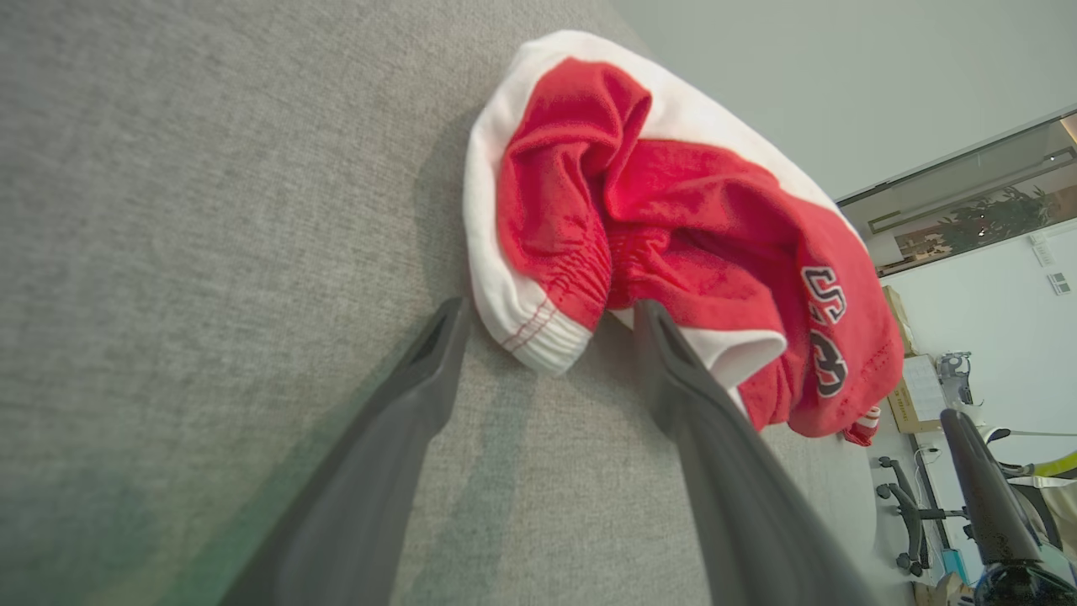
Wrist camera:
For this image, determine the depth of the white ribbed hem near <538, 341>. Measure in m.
0.100 meters from the camera.
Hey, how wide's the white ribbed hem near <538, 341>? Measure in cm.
Something like 1.5 centimeters.
